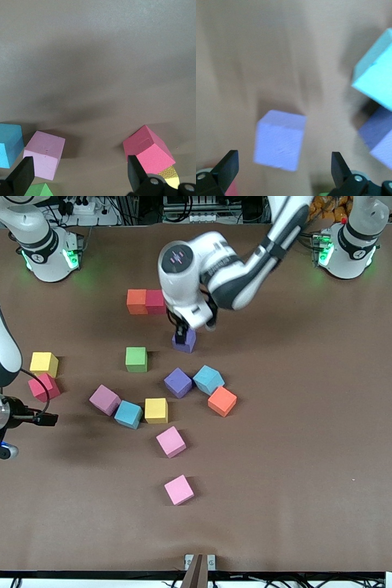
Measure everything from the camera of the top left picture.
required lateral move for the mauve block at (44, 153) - Left.
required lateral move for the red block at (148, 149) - Right.
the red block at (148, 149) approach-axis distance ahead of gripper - 9.6 cm.
